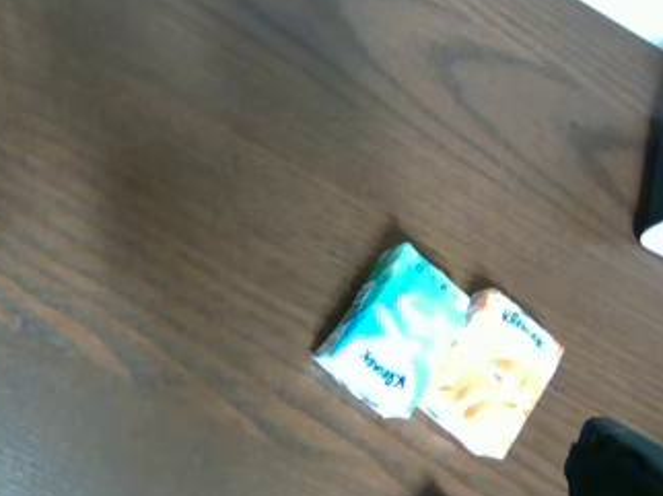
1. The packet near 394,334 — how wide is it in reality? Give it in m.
It's about 0.047 m across.
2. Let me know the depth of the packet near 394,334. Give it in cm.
I'd say 33.0 cm.
